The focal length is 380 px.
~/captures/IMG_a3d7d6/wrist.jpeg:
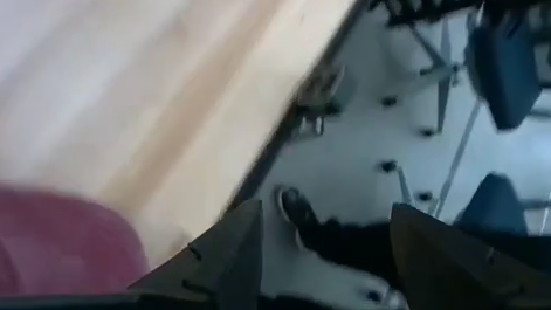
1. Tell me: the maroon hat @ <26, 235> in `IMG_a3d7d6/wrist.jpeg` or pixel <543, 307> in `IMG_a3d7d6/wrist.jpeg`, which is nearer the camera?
Pixel <543, 307> in `IMG_a3d7d6/wrist.jpeg`.
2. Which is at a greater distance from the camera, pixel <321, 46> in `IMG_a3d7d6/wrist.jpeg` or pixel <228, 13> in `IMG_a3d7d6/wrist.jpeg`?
Pixel <321, 46> in `IMG_a3d7d6/wrist.jpeg`.
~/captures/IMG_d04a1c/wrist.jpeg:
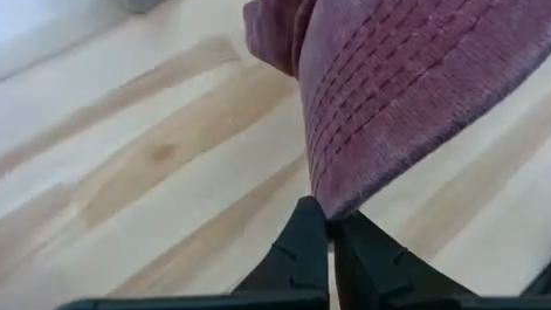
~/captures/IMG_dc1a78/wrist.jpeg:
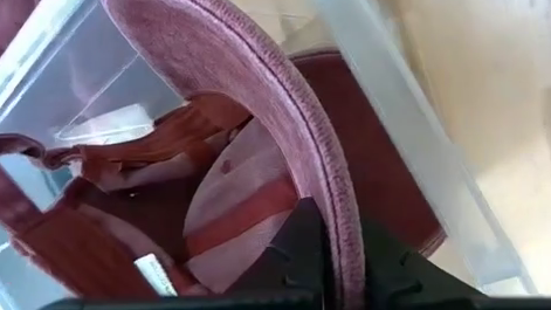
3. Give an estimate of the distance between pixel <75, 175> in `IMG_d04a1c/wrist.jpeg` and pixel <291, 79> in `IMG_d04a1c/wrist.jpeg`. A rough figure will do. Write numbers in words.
One hundred eighty-one millimetres.
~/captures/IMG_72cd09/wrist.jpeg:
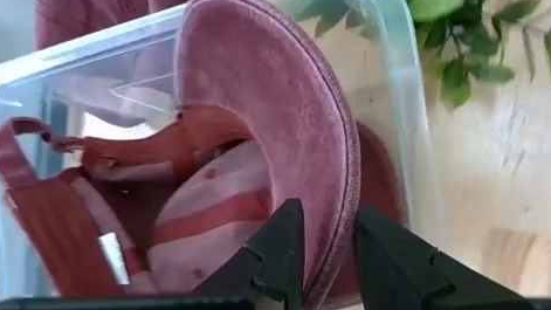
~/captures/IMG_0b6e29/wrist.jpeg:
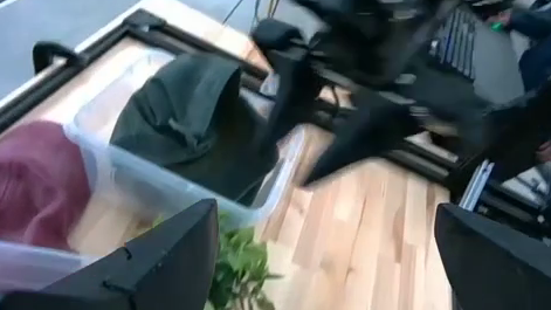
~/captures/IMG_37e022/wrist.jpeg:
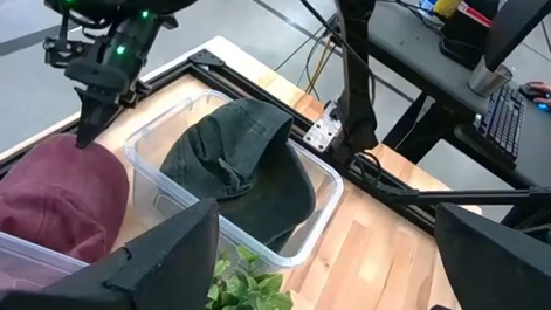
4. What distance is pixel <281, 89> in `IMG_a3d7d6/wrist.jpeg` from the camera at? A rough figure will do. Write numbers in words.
Three hundred ninety-one millimetres.
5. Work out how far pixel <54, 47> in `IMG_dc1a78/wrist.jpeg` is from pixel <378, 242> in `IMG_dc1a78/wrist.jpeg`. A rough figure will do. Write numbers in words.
One hundred forty-five millimetres.
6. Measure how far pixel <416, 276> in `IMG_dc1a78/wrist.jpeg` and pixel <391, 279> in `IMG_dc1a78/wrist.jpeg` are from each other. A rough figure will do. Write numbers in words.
Five millimetres.
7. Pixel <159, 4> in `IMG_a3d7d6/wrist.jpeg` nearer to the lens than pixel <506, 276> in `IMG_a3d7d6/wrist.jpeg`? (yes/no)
No.
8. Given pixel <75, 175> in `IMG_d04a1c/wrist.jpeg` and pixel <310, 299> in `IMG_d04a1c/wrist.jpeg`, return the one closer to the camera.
Pixel <310, 299> in `IMG_d04a1c/wrist.jpeg`.
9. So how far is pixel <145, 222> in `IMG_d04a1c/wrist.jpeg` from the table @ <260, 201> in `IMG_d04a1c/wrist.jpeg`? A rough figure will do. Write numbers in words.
Eighty-three millimetres.
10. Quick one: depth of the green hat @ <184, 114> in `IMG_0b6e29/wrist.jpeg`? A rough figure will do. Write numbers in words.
Four hundred eighty-four millimetres.
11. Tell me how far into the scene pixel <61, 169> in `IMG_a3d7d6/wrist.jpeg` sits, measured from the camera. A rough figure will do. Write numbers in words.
Two hundred sixty-eight millimetres.
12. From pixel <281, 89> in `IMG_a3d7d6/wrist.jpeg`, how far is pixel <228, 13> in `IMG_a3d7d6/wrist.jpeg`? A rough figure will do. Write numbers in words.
Ninety millimetres.
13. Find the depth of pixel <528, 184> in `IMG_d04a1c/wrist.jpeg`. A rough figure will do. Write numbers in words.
Three hundred twelve millimetres.
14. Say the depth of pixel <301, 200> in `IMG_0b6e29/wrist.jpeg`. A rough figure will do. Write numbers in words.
Six hundred fifty-four millimetres.
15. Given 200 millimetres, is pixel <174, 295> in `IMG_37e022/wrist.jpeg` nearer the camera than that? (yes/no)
Yes.
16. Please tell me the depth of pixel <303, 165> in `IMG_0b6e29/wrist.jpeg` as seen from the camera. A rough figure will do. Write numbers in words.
Seven hundred twelve millimetres.
